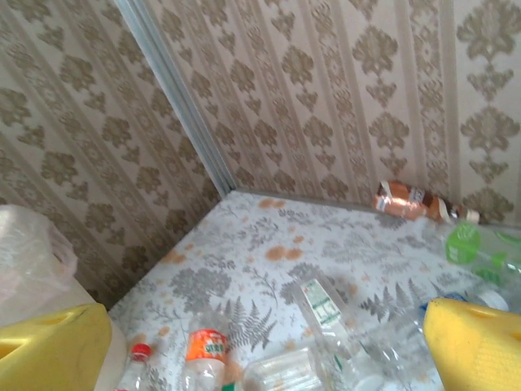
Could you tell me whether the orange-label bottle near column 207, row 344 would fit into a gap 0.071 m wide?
yes
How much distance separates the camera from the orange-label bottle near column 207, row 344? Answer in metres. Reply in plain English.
The depth at the orange-label bottle near column 207, row 344 is 0.458 m.
